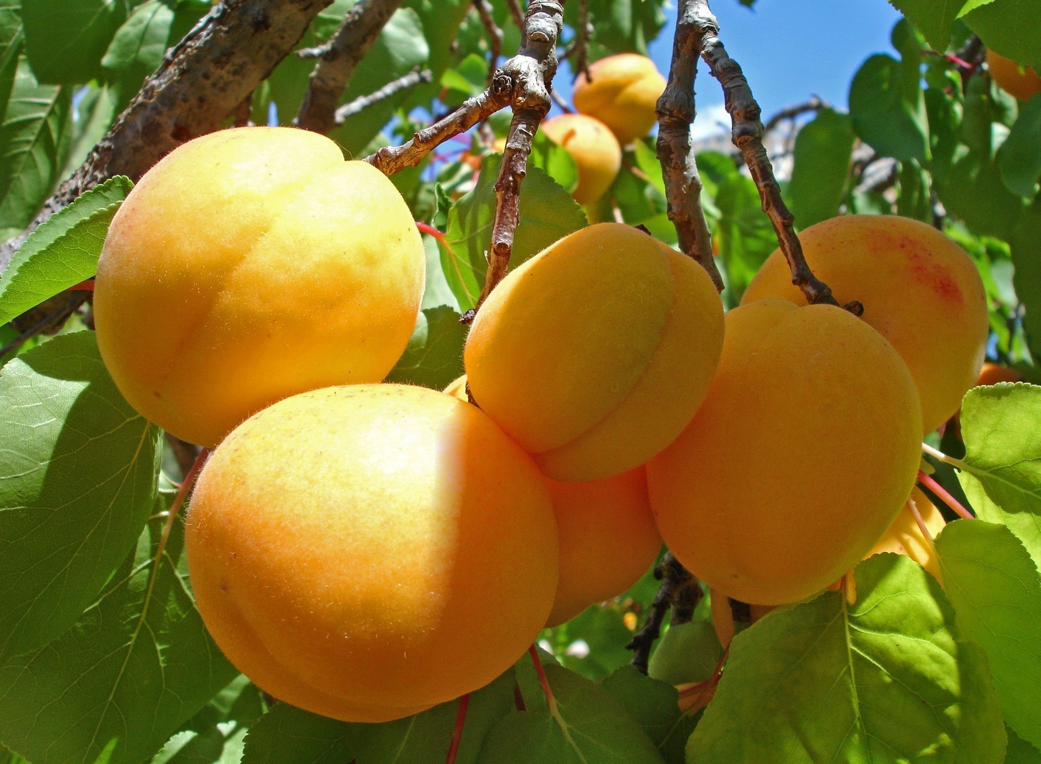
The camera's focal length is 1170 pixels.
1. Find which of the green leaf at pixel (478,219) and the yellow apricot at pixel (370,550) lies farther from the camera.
That's the green leaf.
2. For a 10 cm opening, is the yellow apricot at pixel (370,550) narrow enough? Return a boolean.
True
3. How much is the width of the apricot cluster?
Around 11.1 cm, I'd say.
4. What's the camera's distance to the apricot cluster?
15.8 cm from the camera.
